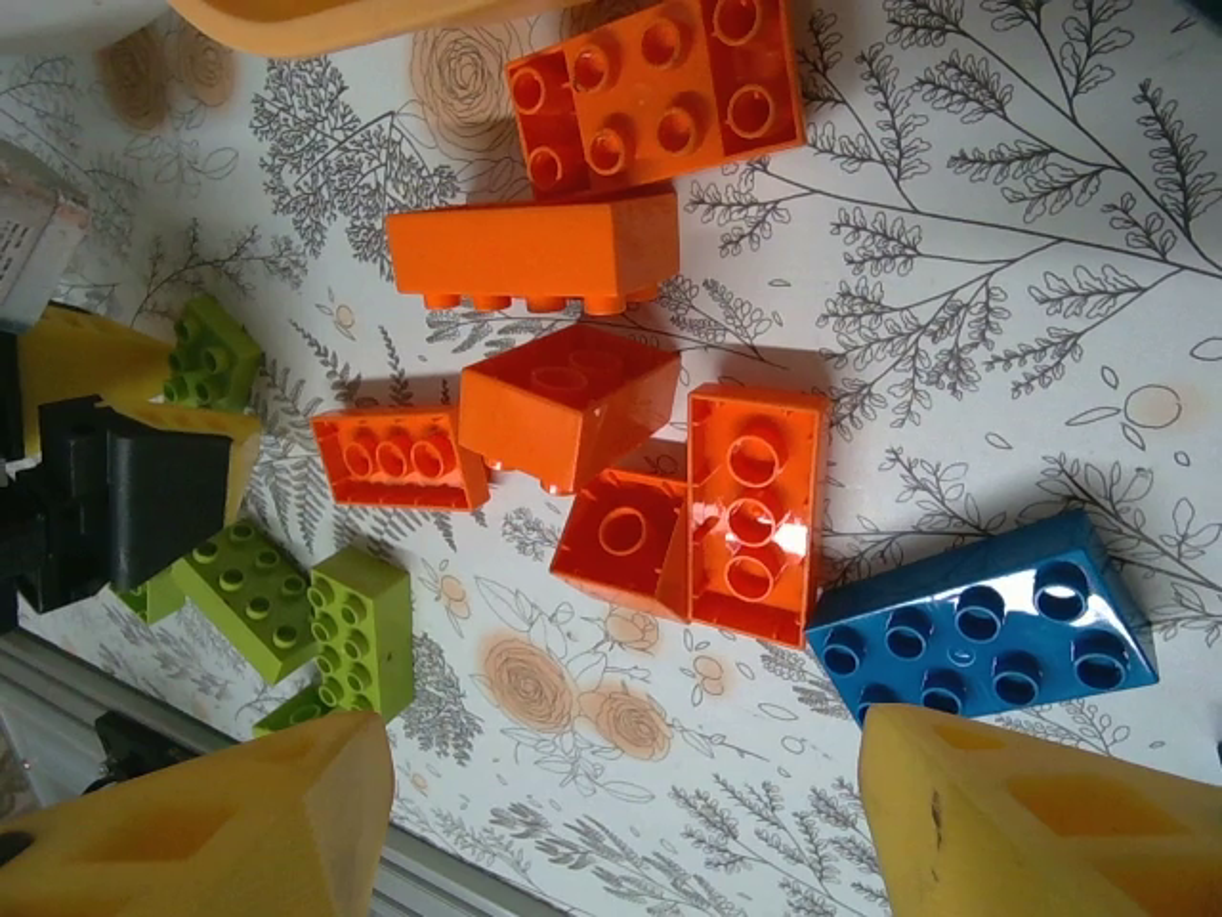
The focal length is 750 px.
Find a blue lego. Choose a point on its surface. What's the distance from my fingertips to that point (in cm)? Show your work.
Where the fingertips would meet: pixel (626, 742), depth ≈ 9.3 cm
Blue lego: pixel (1016, 619), depth ≈ 15.1 cm
Forward = object depth - fingertip depth = 15.1 - 9.3 = 5.8 cm
Right of the fingertips ≈ 8.0 cm
Down from the fingertips ≈ -0.3 cm
Total distance = √(forward² + right² + down²) = √(5.8² + 8.0² + (-0.3)²) = 9.9 cm
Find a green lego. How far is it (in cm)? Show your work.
Position in the image: (358, 593)
Opposite edges: (315, 634), (412, 632)
Size in the image = √((412 - 315)² + (634 - 632)²) = 97 px
Real size ≈ 3.6 cm
Depth = focal length × real size / size in the image = 750 × 3.6 / 97 = 27.8 cm
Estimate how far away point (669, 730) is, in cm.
23.8
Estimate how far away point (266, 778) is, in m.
0.07
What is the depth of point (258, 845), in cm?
6.2
